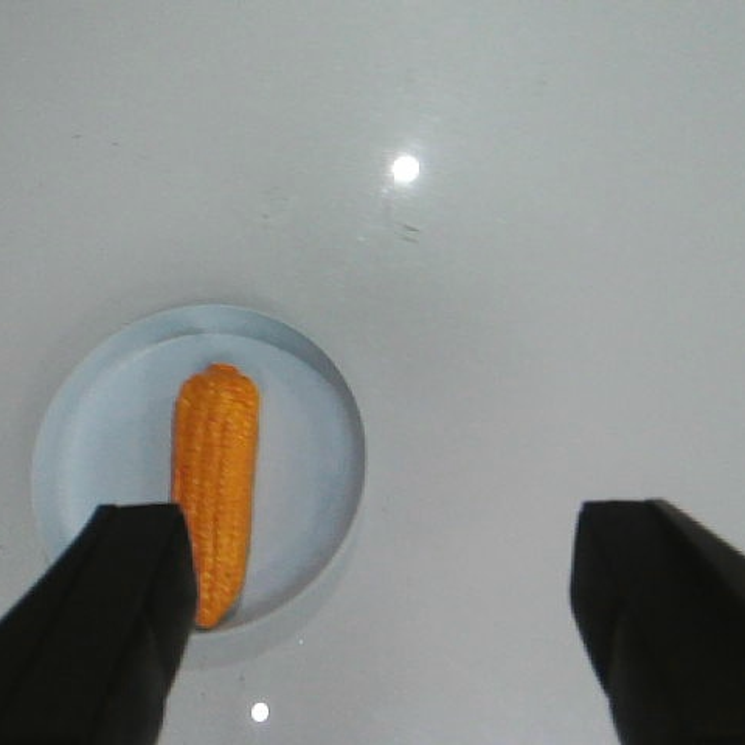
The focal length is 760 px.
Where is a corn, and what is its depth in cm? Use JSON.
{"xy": [216, 418], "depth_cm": 40.2}
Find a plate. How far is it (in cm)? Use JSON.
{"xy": [101, 449], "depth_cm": 43.9}
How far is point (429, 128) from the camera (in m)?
0.49
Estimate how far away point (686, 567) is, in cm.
9.2
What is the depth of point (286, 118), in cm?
49.3
